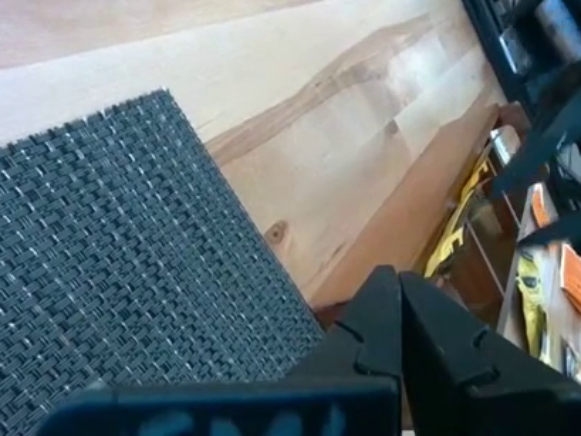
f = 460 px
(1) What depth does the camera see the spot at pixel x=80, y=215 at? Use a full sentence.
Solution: Seen from the camera, the spot at pixel x=80, y=215 lies at a depth of 15.5 cm.
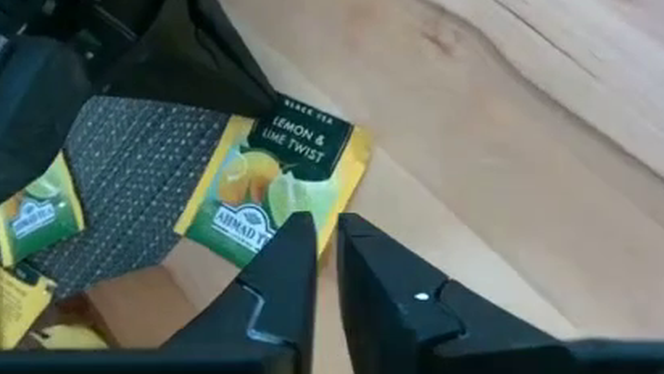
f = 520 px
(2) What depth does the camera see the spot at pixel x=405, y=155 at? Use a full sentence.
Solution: Seen from the camera, the spot at pixel x=405, y=155 lies at a depth of 21.3 cm.
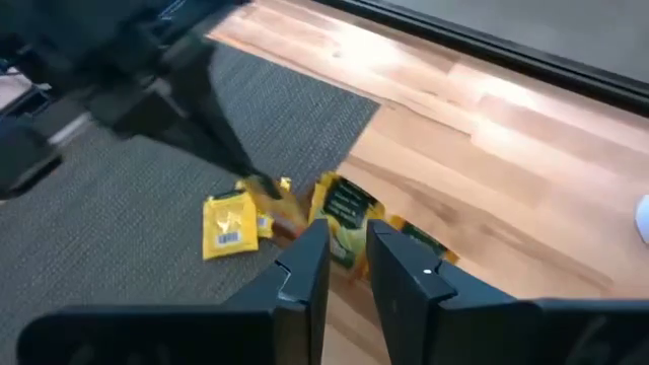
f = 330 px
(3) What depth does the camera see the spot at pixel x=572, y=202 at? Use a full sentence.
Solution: Seen from the camera, the spot at pixel x=572, y=202 lies at a depth of 35.6 cm.
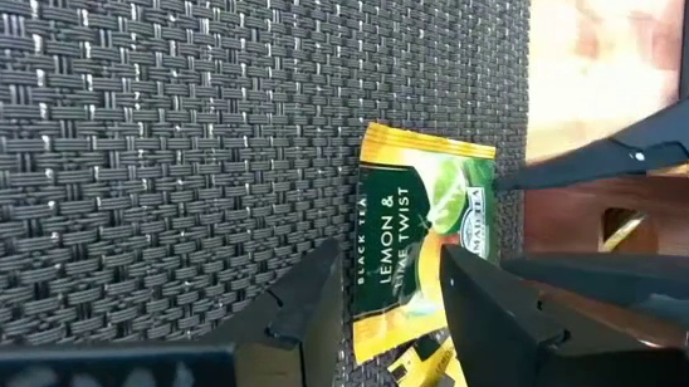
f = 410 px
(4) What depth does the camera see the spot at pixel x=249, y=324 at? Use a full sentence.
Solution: Seen from the camera, the spot at pixel x=249, y=324 lies at a depth of 6.4 cm.
